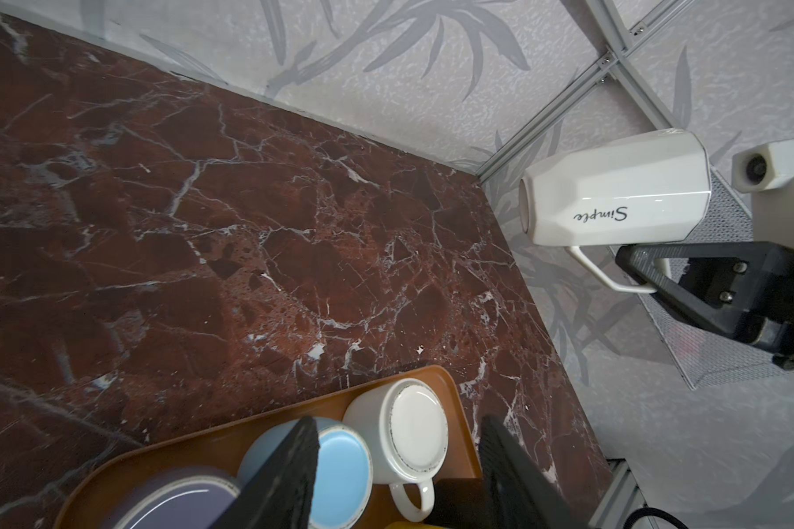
- Pretend the robot grabs the brown tray near (216, 447) and brings it to the mug near (396, 414). Does the gripper carry it left or right in the frame?
(A) left (B) right
- B
- Would the gripper's fingertips pass the mug near (396, 414) on a forward move of 53 millimeters?
(A) No (B) Yes
- A
